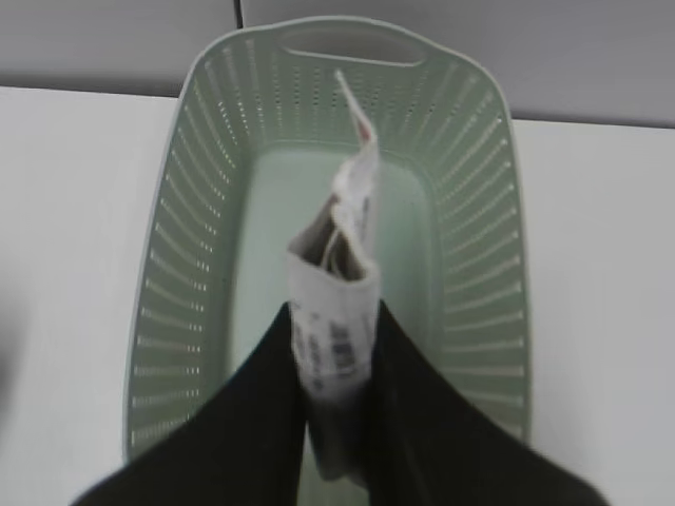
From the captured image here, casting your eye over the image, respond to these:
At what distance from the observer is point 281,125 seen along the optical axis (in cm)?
30.9

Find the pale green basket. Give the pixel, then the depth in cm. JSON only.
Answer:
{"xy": [200, 212], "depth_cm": 26.6}

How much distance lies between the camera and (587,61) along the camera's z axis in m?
0.319

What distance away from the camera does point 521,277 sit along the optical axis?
0.236 metres

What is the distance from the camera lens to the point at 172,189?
0.774ft

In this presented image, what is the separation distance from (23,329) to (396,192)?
217 millimetres

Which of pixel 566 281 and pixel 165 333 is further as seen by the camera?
pixel 566 281

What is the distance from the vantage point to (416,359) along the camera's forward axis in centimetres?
9.2

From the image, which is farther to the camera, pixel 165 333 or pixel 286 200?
pixel 286 200

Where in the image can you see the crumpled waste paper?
(335, 316)

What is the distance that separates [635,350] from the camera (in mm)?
296

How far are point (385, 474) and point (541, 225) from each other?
0.263 metres

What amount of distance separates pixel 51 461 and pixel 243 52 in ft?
0.726

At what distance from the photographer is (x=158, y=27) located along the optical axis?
0.289m

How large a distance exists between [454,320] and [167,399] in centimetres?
15.1

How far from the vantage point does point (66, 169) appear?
0.974 feet

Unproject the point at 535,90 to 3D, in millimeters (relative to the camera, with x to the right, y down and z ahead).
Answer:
(129, -95, 343)

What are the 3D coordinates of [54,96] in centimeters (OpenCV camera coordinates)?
(-17.1, -8.2, 31.3)

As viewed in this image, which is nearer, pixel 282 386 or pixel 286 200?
pixel 282 386
